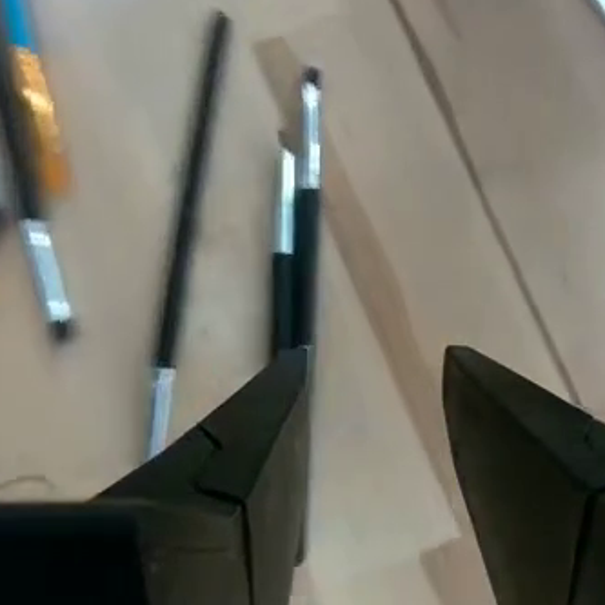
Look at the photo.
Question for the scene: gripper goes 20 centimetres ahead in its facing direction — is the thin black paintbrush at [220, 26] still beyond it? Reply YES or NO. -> NO.
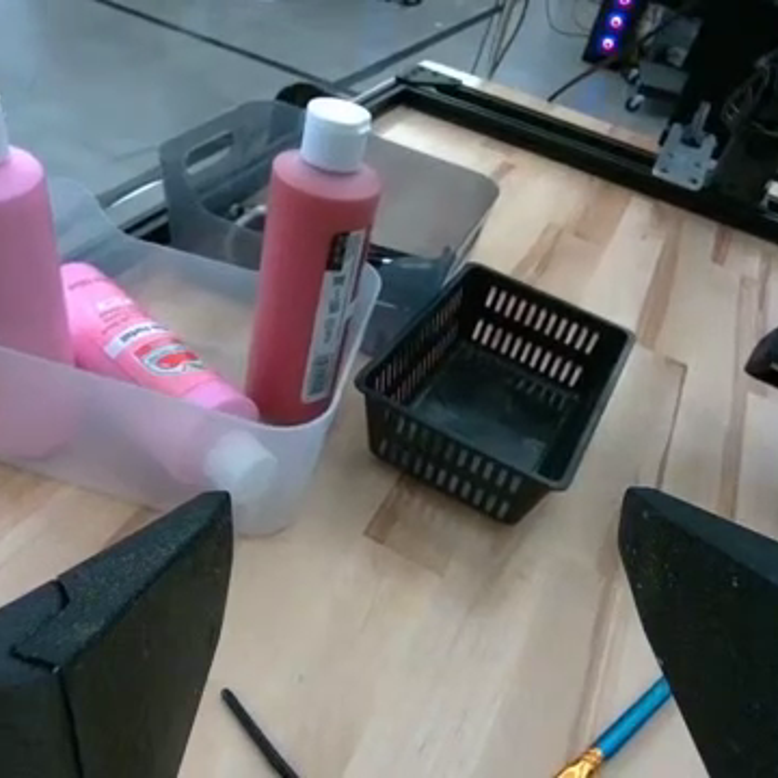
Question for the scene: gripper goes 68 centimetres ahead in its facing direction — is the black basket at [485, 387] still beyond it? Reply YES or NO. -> NO.
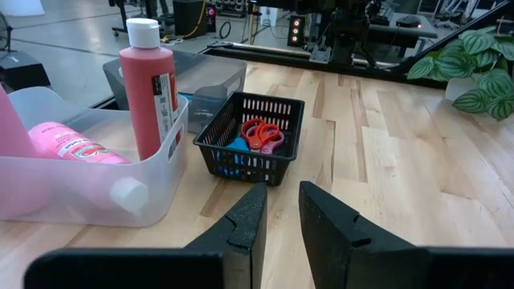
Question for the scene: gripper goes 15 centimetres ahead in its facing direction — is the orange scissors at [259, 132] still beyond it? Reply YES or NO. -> YES.
